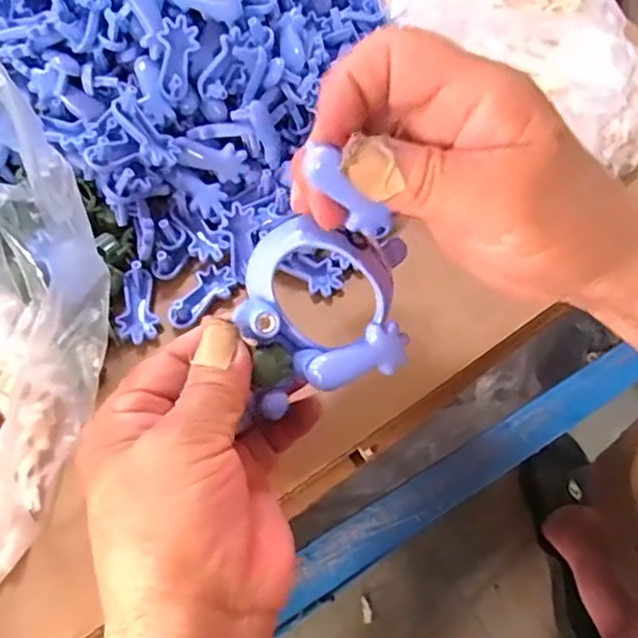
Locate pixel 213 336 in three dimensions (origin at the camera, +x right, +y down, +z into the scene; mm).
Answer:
(-37, 6, 216)

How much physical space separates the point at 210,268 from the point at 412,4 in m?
0.23

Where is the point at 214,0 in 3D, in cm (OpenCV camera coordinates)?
(-5.2, -15.9, 30.7)

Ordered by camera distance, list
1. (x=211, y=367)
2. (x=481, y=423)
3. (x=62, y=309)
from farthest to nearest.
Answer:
(x=481, y=423) > (x=62, y=309) > (x=211, y=367)

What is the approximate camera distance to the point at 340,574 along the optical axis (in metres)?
0.28

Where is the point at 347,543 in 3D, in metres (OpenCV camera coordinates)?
(0.013, 0.103, 0.281)

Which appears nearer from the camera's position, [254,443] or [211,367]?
[211,367]

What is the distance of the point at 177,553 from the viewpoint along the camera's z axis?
17.2cm

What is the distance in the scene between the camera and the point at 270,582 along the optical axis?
193 millimetres

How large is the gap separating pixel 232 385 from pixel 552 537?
0.56 metres

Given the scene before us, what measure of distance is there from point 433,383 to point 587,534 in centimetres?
42.9

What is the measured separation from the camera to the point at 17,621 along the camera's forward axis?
0.796 ft

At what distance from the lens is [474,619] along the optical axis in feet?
2.18

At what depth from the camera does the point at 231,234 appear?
1.027ft

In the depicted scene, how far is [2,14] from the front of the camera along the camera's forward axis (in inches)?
12.03

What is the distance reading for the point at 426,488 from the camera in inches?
11.71

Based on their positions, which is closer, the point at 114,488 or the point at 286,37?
the point at 114,488

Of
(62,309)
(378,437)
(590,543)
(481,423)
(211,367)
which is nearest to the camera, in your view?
(211,367)

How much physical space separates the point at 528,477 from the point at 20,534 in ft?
1.98

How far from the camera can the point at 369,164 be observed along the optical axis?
19.2 centimetres

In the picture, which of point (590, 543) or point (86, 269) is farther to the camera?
point (590, 543)

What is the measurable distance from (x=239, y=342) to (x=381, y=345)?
5.2 centimetres

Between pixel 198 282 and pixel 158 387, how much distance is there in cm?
10.1
